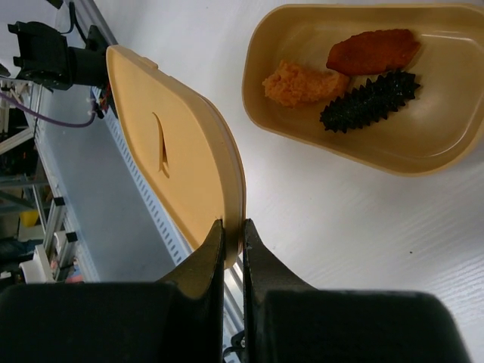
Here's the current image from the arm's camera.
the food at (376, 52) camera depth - 21.2 cm
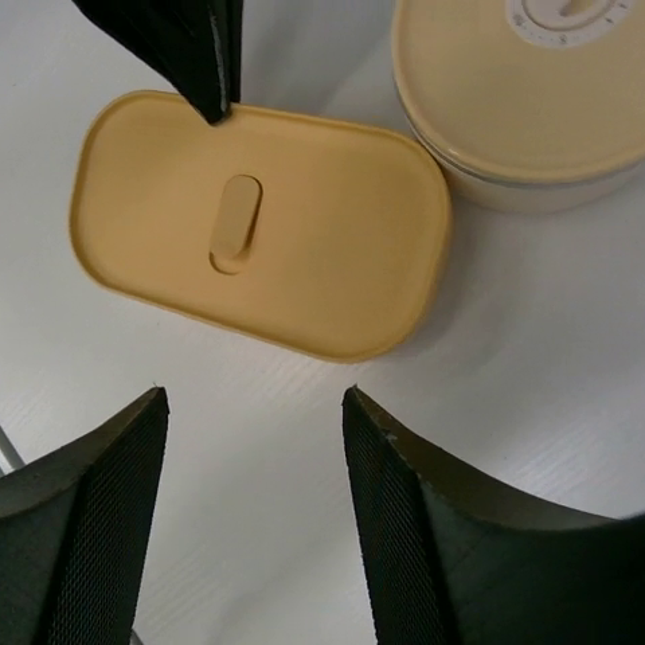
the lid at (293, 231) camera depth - 24.1 cm
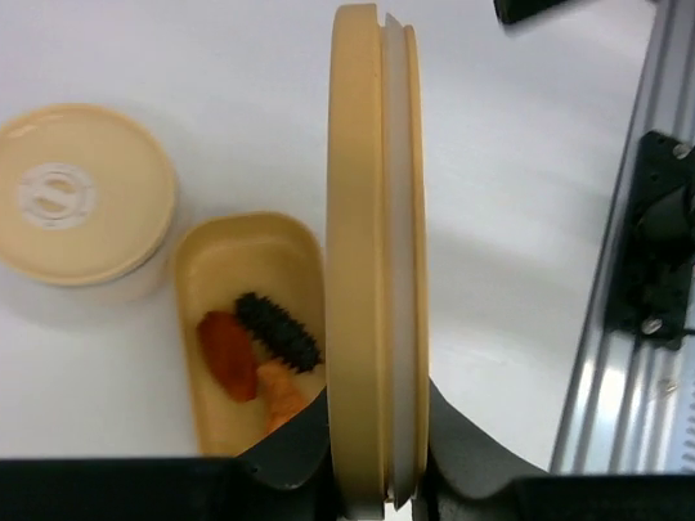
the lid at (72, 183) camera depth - 30.0 cm
